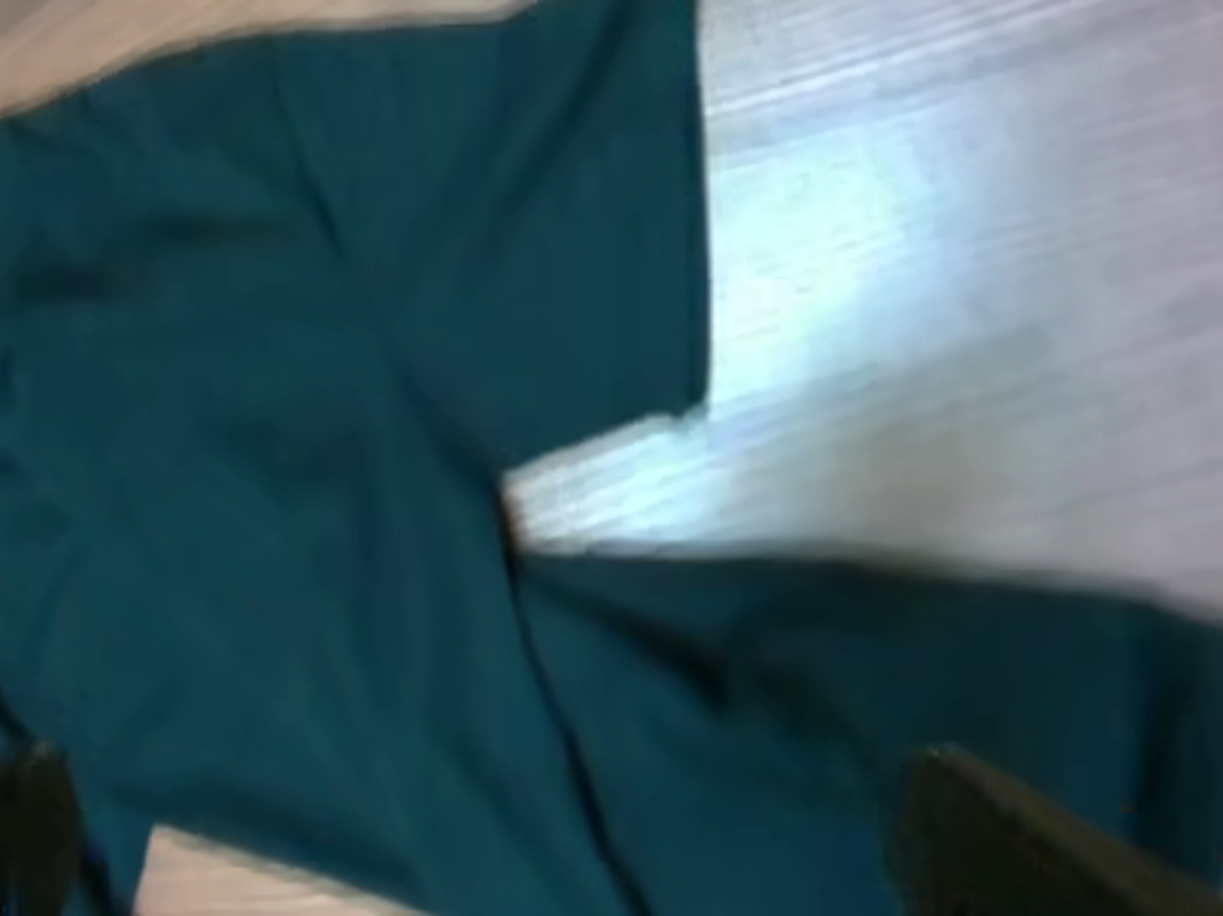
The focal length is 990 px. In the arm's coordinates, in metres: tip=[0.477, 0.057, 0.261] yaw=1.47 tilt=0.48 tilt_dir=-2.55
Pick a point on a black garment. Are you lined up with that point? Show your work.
Black garment: pixel (301, 268)
Where the gripper would land: (723, 486)
Offset right in the picture ≈ -0.166 m
Offset up in the picture ≈ 0.081 m
Picture right, in the arm's axes = (cos(yaw), sin(yaw)) = (cos(1.47), sin(1.47)) = (0.101, 0.995)
Picture up, in the arm's axes = (-sin(yaw), cos(yaw)) = (-0.995, 0.101)
Move = offset right × picture right + offset up × picture up = -0.166 × (0.101, 0.995) + 0.081 × (-0.995, 0.101) = (-0.097, -0.157) m
Goal = tip + move = (0.477, 0.057) + (-0.097, -0.157) = (0.380, -0.100) m
Distance to move = √((-0.097)² + (-0.157)²) = 0.185 m
Lined up (within 0.02 m)? 0.185 ≥ 0.02, so no
